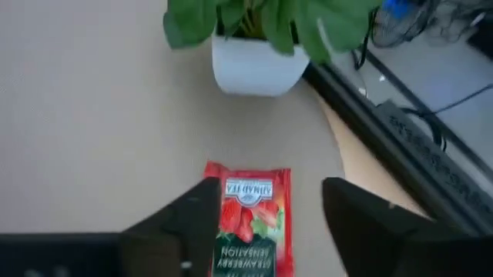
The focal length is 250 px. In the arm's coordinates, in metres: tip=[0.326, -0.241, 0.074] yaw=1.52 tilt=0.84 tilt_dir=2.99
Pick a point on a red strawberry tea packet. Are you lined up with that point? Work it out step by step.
Red strawberry tea packet: pixel (252, 248)
Going straight down, the gripper lands at: (252, 212)
Offset right in the image ≈ 0.000 m
Offset up in the image ≈ -0.023 m
Image right, in the arm's axes = (cos(yaw), sin(yaw)) = (cos(1.52), sin(1.52)) = (0.051, 0.999)
Image up, in the arm's axes = (-sin(yaw), cos(yaw)) = (-0.999, 0.051)
Move = offset right × image right + offset up × image up = 0.000 × (0.051, 0.999) + (-0.023) × (-0.999, 0.051) = (0.023, -0.001) m
Goal = tip + move = (0.326, -0.241) + (0.023, -0.001) = (0.349, -0.242) m
Distance to move = √(0.023² + (-0.001)²) = 0.023 m
Lined up (within 0.02 m)? 0.023 ≥ 0.02, so no
